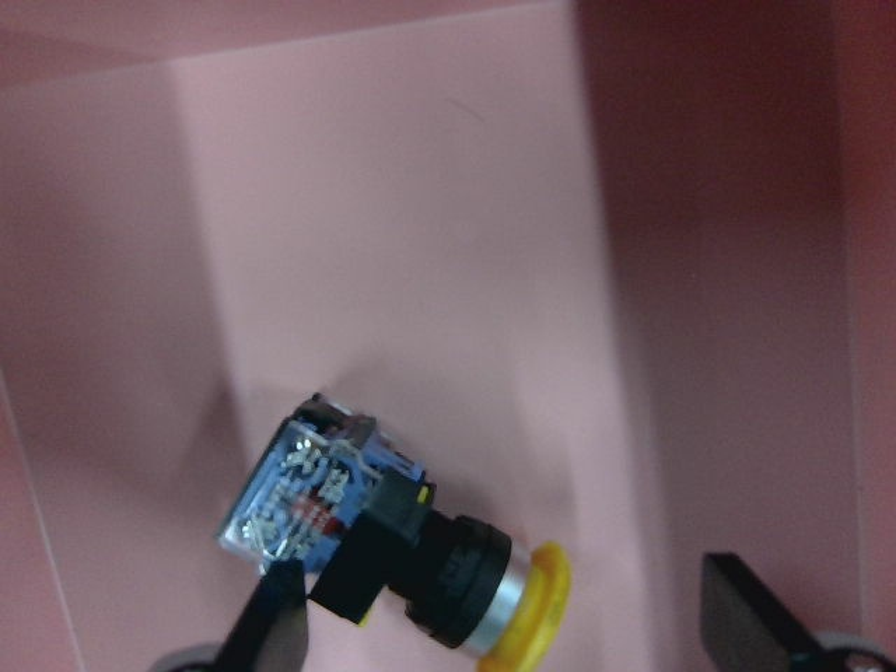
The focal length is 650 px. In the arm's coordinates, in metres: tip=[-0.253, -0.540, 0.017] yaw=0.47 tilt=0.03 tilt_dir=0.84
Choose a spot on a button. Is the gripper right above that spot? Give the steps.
Button: at (398, 539)
Where the gripper would land: (498, 571)
Gap right in the image: about -0.024 m
Gap up in the image: about 0.015 m
Image right, in the arm's axes = (cos(yaw), sin(yaw)) = (cos(0.47), sin(0.47)) = (0.892, 0.453)
Image up, in the arm's axes = (-sin(yaw), cos(yaw)) = (-0.453, 0.892)
Move = gap right * image right + gap up * image up = -0.024 * (0.892, 0.453) + 0.015 * (-0.453, 0.892) = (-0.028, 0.003) m
Goal = tip + move = (-0.253, -0.540) + (-0.028, 0.003) = (-0.281, -0.537) m
Length of the move = sqrt((-0.028)^2 + 0.003^2) = 0.028 m
Lined up (within 0.02 m)? 0.028 >= 0.02, so no
